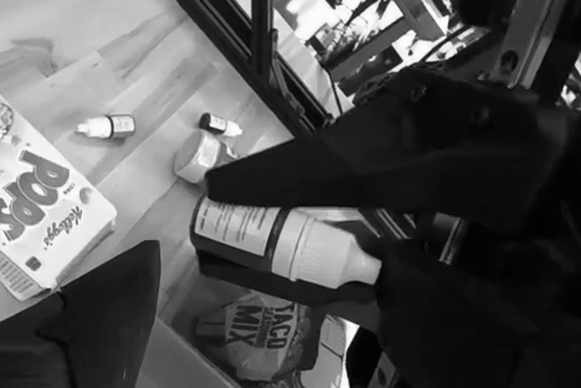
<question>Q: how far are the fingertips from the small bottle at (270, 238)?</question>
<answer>0.010 meters</answer>
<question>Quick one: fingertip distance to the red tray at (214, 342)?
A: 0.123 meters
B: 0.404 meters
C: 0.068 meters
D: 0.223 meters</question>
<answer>D</answer>
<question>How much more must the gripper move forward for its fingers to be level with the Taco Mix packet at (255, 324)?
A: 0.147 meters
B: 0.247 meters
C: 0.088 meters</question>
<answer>A</answer>
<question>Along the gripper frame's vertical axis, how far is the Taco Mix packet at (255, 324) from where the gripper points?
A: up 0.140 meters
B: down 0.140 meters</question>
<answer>B</answer>
